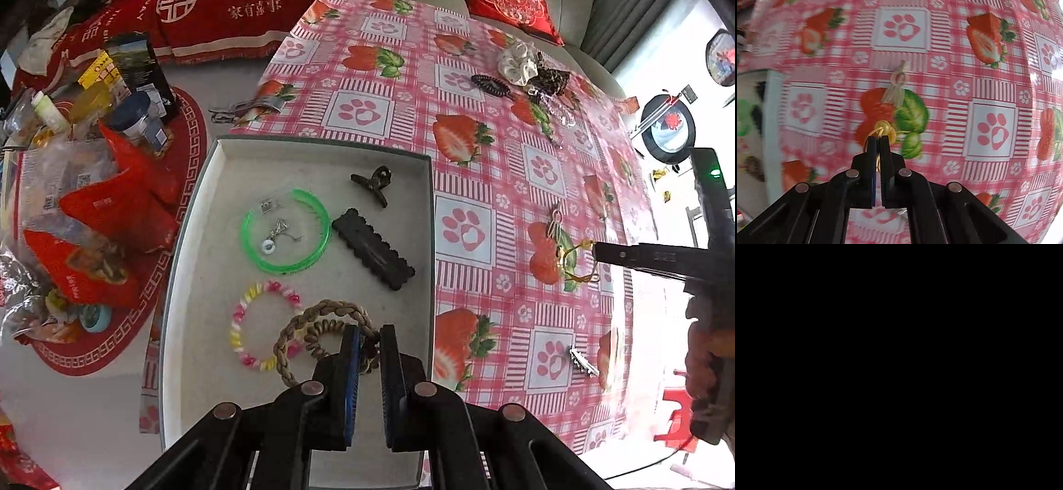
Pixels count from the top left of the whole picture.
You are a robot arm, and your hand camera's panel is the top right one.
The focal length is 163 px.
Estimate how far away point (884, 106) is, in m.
0.190
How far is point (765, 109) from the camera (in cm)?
19.3
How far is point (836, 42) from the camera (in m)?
0.216
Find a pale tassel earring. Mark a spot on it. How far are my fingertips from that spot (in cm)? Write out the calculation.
Where the fingertips would meet: at (877, 145), depth ≈ 12.9 cm
Pale tassel earring: at (898, 89), depth ≈ 18.8 cm
Ahead = object depth − fingertip depth = 18.8 − 12.9 = 5.9 cm
Right of the fingertips ≈ 2.4 cm
Down from the fingertips ≈ -4.9 cm
Total distance = √(ahead² + right² + down²) = √(5.9² + 2.4² + (-4.9)²) = 8.0 cm
